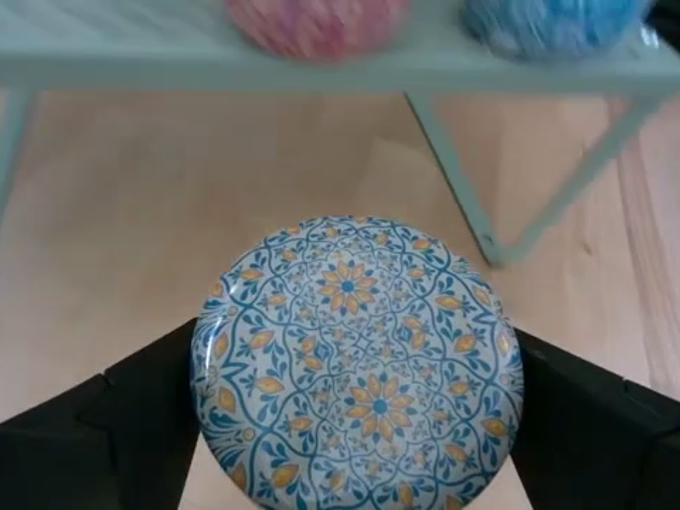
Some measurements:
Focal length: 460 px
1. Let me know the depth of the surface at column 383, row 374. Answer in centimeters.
about 8.4 cm
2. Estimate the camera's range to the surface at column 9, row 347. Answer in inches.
about 7.9 in
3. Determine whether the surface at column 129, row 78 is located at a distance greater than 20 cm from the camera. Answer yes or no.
no
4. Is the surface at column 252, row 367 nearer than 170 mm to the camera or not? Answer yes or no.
yes
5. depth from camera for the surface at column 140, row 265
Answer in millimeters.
about 242 mm
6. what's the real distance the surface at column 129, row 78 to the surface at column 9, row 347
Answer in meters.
about 0.149 m
